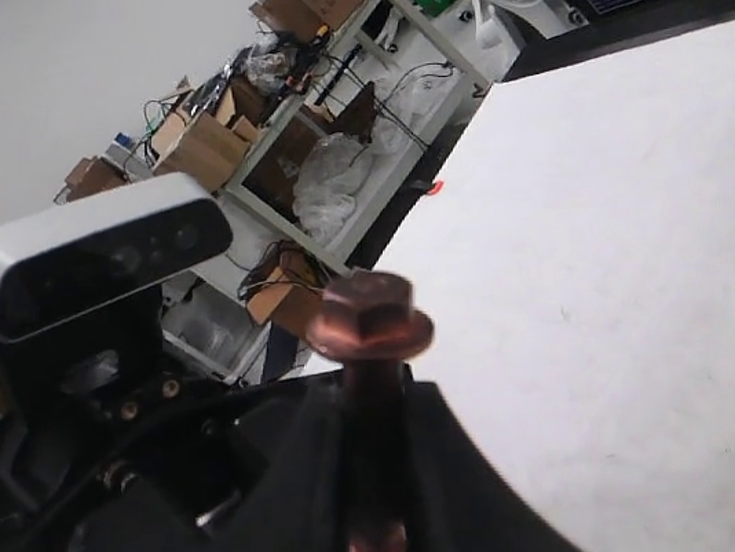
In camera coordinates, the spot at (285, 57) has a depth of 7 feet.
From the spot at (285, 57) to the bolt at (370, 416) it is 7 feet.
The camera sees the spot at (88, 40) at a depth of 11 feet.
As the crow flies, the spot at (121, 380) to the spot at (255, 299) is 8 feet.
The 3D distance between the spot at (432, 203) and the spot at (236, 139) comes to 5 feet.
